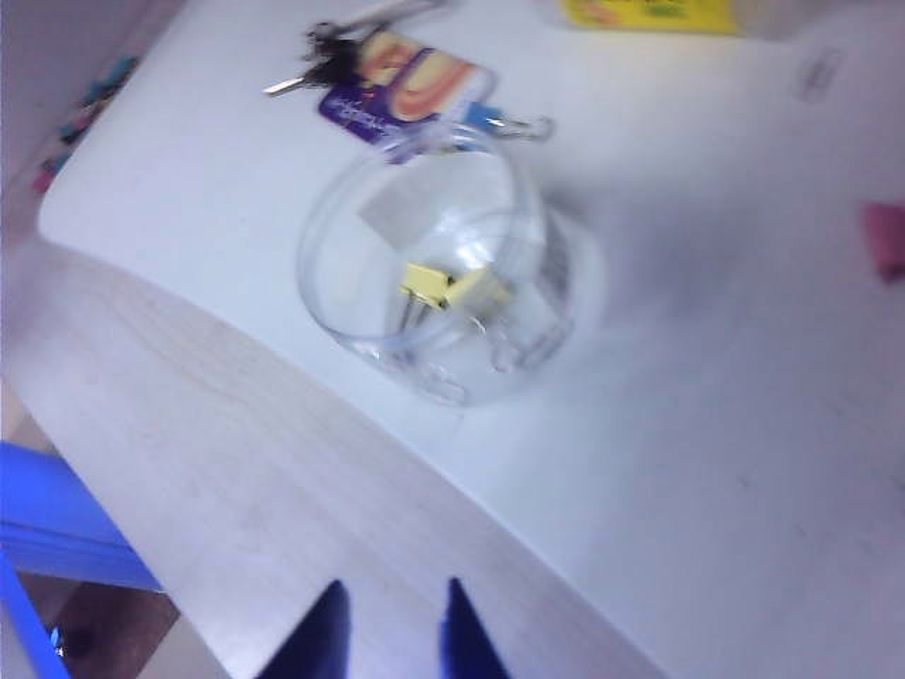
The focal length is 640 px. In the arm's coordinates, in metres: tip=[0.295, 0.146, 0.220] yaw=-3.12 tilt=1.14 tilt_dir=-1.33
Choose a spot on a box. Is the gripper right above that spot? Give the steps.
Box: pixel (559, 282)
Spot straight below the gripper: (626, 666)
Gap right in the image ≈ -0.009 m
Gap up in the image ≈ 0.148 m
Image right, in the arm's axes = (cos(yaw), sin(yaw)) = (cos(-3.12), sin(-3.12)) = (-1.000, -0.022)
Image up, in the arm's axes = (-sin(yaw), cos(yaw)) = (0.022, -1.000)
Move = gap right * image right + gap up * image up = -0.009 * (-1.000, -0.022) + 0.148 * (0.022, -1.000) = (0.012, -0.148) m
Target = tip + move = (0.295, 0.146) + (0.012, -0.148) = (0.307, -0.002) m
Distance to move = sqrt(0.012^2 + (-0.148)^2) = 0.148 m
Lined up (within 0.02 m)? 0.148 >= 0.02, so no
